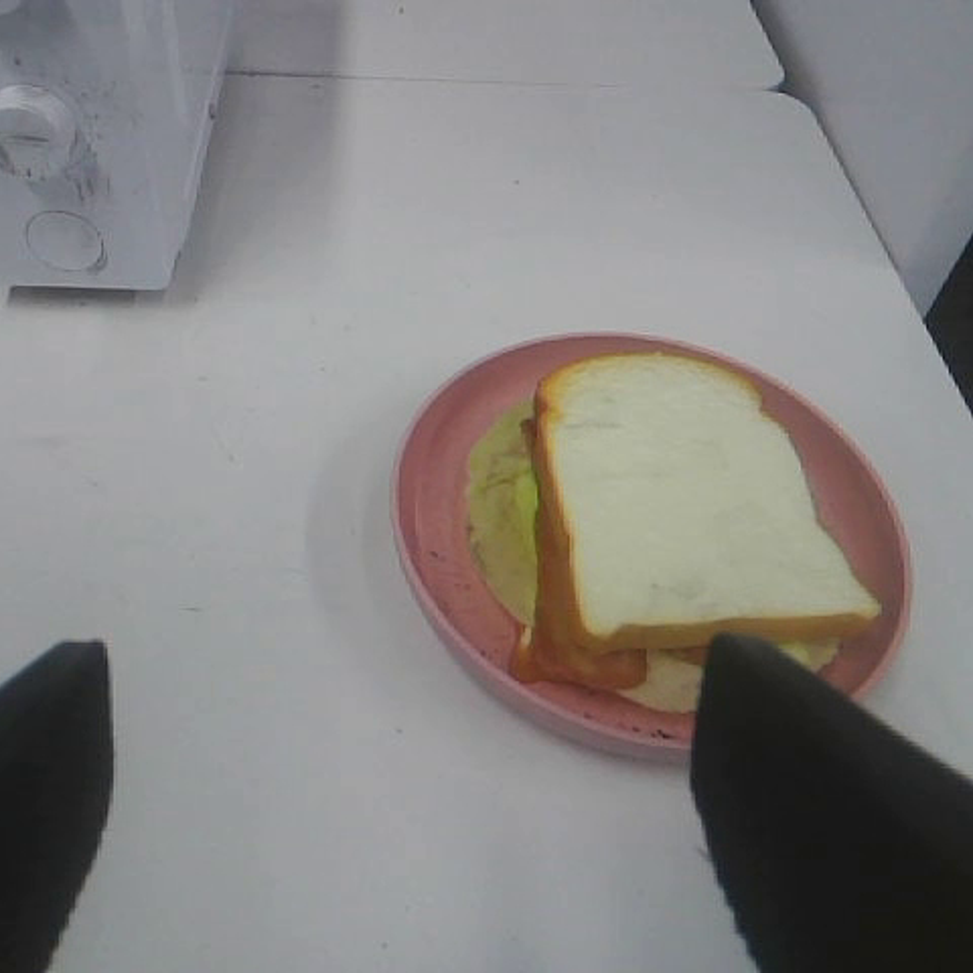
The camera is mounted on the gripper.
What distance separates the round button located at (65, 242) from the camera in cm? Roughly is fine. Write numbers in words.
Forty-nine centimetres.

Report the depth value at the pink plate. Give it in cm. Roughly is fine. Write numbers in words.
Forty-three centimetres.

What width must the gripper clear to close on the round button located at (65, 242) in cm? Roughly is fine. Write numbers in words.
Three centimetres.

